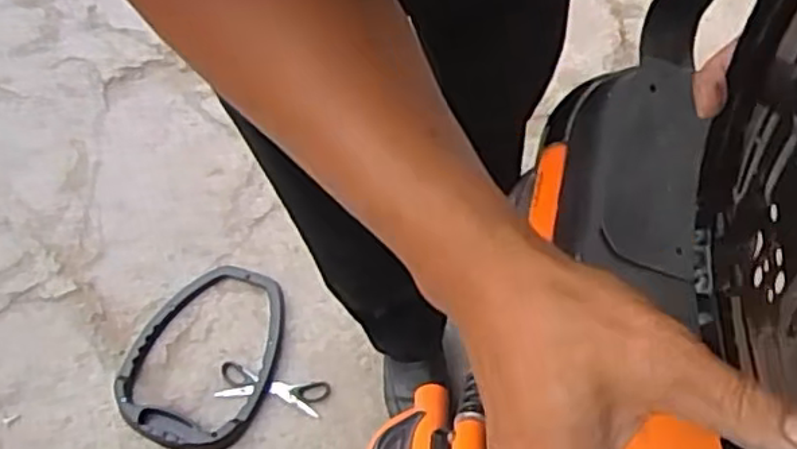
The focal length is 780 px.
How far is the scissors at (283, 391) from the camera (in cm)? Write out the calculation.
Edge pixels: (221, 375), (330, 396)
Actual span parallel to the image plane: about 17.3 cm
Span in the image = sqrt((330 - 221)^2 + (396 - 375)^2) = 111 px
Distance = focal length * actual span / span in the image = 780 * 17.3 / 111 = 121.6 cm
